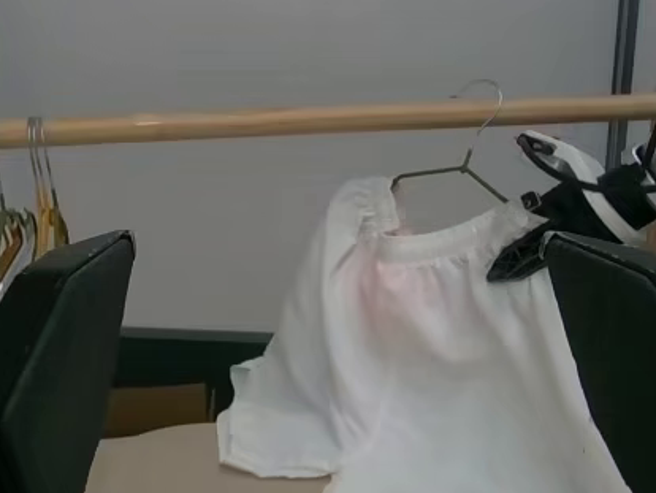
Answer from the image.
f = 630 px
lens-to-pixel <575, 279> distance - 0.102 m
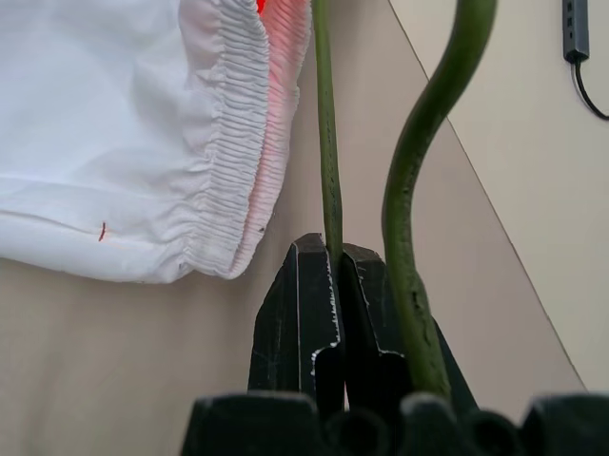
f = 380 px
lens-to-pixel <466, 50> distance - 0.054 m
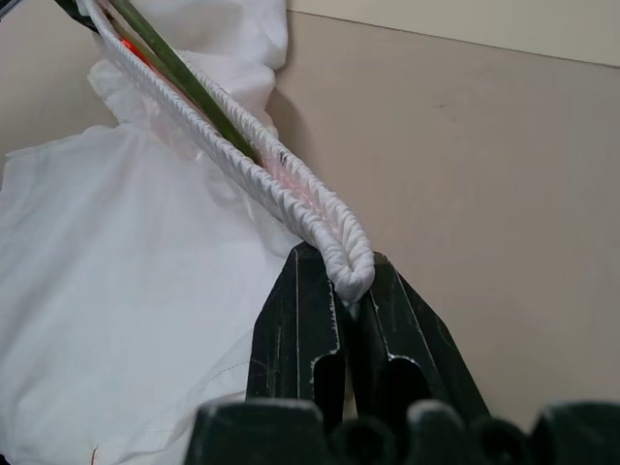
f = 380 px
lens-to-pixel <182, 416> distance - 0.206 m
